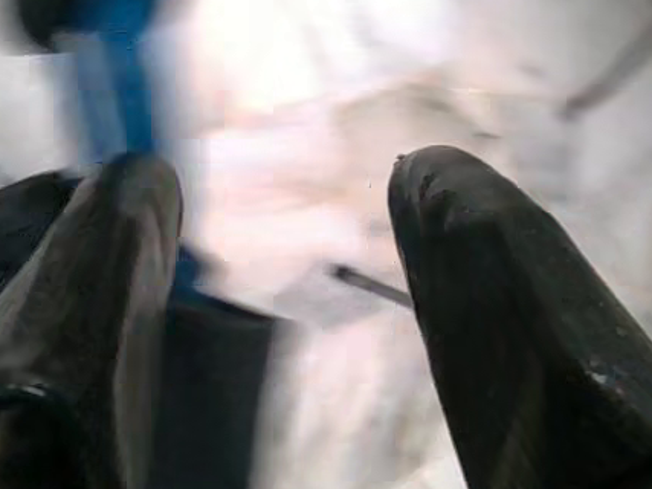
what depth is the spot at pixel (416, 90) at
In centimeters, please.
around 100.3 centimeters
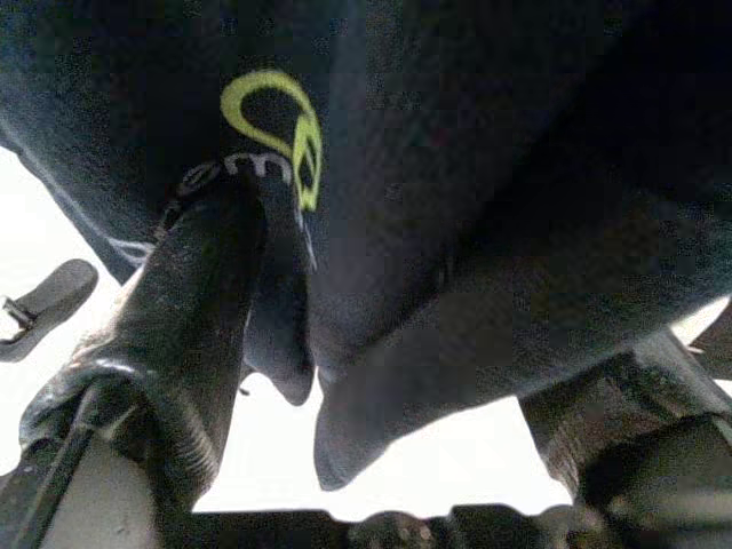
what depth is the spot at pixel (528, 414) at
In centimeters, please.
around 7.2 centimeters
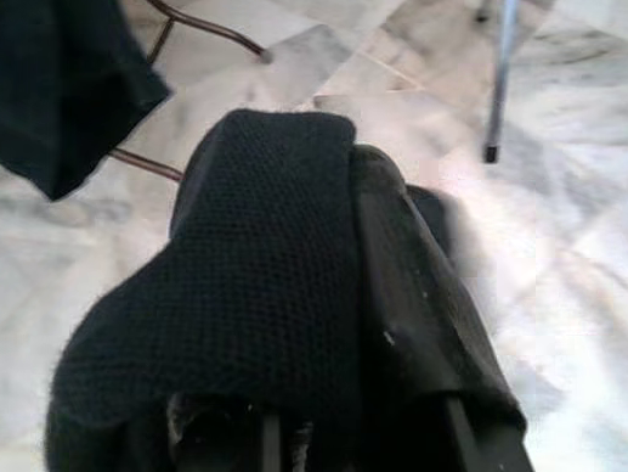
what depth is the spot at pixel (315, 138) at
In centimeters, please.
around 7.5 centimeters
